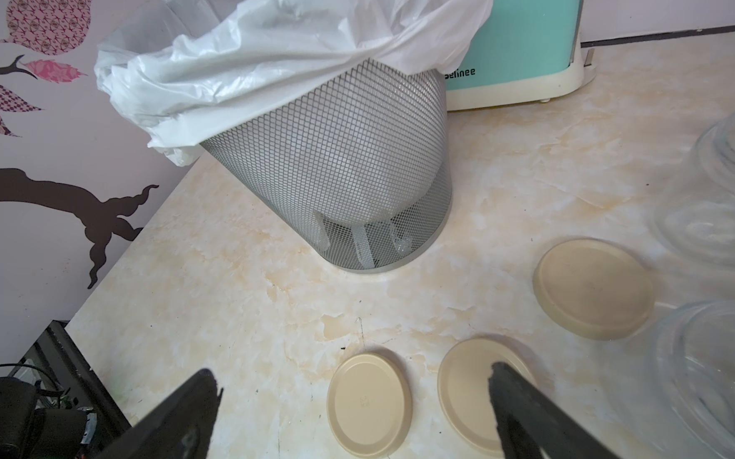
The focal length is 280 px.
what depth is point (516,145) at 15 inches
What is the direct line distance between point (551,178) and point (201,382)? 15 inches
Let me know the depth of point (529,24). 13 inches
How far does point (291,254) sit from point (529,24)? 16 inches
Need the closer of point (551,178) and point (453,339) to the camera. Point (453,339)
